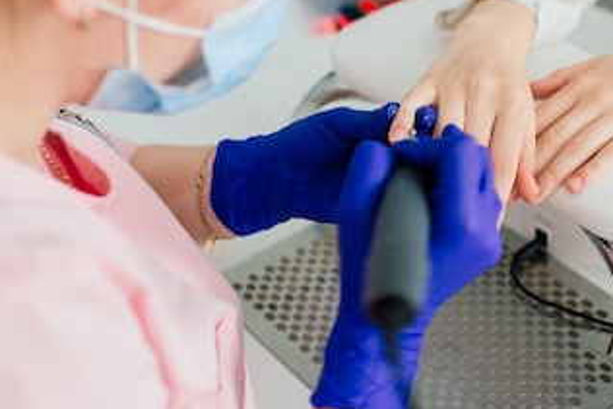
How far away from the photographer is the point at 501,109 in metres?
0.87

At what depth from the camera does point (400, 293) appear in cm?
58

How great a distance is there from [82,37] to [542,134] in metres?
0.37

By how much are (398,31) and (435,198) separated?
14.6 inches

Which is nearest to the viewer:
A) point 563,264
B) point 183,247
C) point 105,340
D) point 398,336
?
point 105,340

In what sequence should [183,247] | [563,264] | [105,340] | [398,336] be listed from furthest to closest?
[563,264]
[183,247]
[398,336]
[105,340]

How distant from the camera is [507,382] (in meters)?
0.89

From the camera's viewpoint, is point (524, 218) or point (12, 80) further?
point (524, 218)

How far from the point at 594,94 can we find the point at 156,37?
369mm

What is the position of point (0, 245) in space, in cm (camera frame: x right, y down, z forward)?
(-14, 2, 55)

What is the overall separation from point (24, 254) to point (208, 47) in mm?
219

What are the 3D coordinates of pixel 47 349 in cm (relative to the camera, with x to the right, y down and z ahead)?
(-12, 7, 55)

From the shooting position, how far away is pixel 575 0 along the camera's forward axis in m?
1.18

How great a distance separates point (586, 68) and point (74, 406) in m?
0.53

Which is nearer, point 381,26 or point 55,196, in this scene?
point 55,196

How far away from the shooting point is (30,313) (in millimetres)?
543

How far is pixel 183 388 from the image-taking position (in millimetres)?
641

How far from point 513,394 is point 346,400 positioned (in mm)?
241

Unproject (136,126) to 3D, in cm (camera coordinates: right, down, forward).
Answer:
(-18, -8, 122)

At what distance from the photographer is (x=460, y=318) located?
0.96 metres

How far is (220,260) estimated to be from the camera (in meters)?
1.05

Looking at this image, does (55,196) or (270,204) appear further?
(270,204)

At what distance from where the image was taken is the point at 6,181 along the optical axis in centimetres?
60
